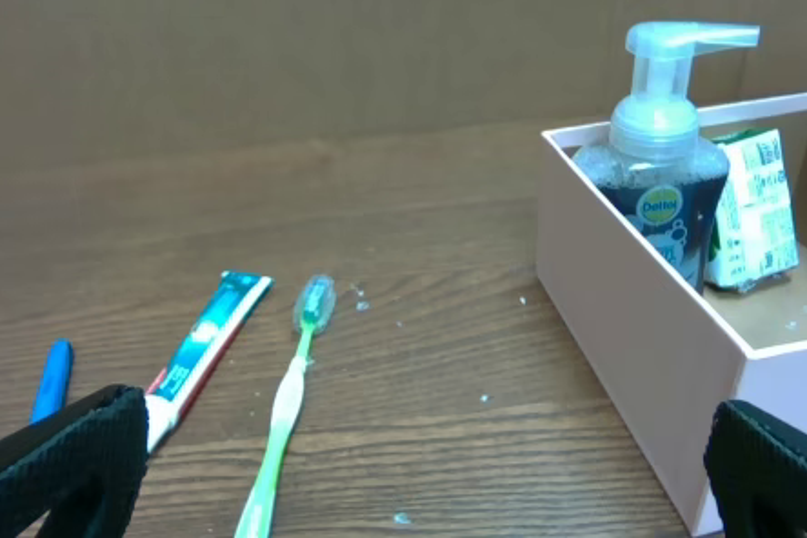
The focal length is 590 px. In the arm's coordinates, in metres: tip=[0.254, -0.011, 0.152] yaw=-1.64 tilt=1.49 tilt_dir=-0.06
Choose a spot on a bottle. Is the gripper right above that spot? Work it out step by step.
Bottle: at (658, 171)
Spot straight below the gripper: below the picture
Error right in the picture ≈ 0.116 m
Error up in the picture ≈ 0.206 m
Picture right, in the arm's axes = (cos(yaw), sin(yaw)) = (cos(-1.64), sin(-1.64)) = (-0.069, -0.998)
Picture up, in the arm's axes = (-sin(yaw), cos(yaw)) = (0.998, -0.069)
Move = error right * picture right + error up * picture up = 0.116 * (-0.069, -0.998) + 0.206 * (0.998, -0.069) = (0.198, -0.130) m
New position = tip + move = (0.254, -0.011) + (0.198, -0.130) = (0.452, -0.141) m
Distance to move = sqrt(0.198^2 + (-0.130)^2) = 0.237 m
Lined up (within 0.02 m)? 0.237 >= 0.02, so no
